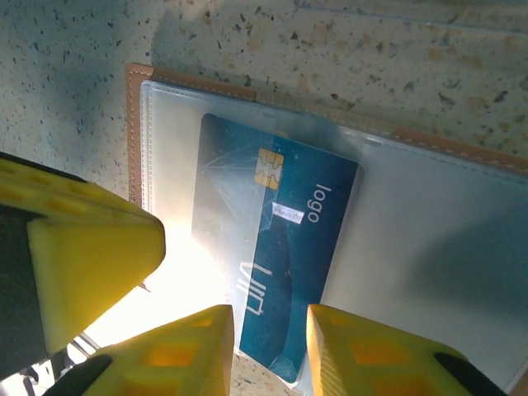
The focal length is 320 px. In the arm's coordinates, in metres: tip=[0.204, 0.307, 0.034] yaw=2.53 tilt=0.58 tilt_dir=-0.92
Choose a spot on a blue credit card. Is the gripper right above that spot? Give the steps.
Blue credit card: pixel (270, 187)
Spot straight below the gripper: (301, 288)
Error right in the picture: about -0.011 m
Error up in the picture: about 0.034 m
Picture right, in the arm's axes = (cos(yaw), sin(yaw)) = (cos(2.53), sin(2.53)) = (-0.819, 0.574)
Picture up, in the arm's axes = (-sin(yaw), cos(yaw)) = (-0.574, -0.819)
Move = error right * picture right + error up * picture up = -0.011 * (-0.819, 0.574) + 0.034 * (-0.574, -0.819) = (-0.011, -0.034) m
New position = tip + move = (0.204, 0.307) + (-0.011, -0.034) = (0.193, 0.273) m
Distance to move = sqrt((-0.011)^2 + (-0.034)^2) = 0.036 m
Lined up (within 0.02 m)? 0.036 >= 0.02, so no
